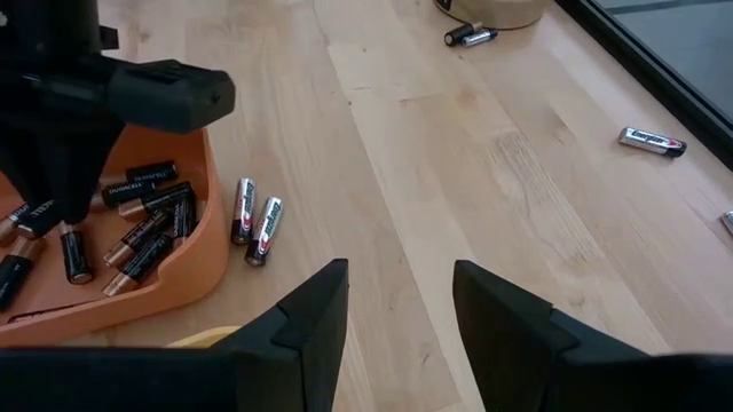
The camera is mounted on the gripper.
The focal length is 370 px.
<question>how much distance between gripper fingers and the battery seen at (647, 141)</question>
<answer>about 32.3 centimeters</answer>
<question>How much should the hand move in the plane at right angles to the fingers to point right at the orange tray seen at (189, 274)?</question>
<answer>left: 10.8 centimeters, then down: 4.8 centimeters</answer>
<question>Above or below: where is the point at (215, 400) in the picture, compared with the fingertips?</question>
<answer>below</answer>
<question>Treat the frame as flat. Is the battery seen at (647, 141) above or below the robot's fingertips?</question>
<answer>above</answer>
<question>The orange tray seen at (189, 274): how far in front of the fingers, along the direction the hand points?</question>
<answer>about 7.7 centimeters</answer>
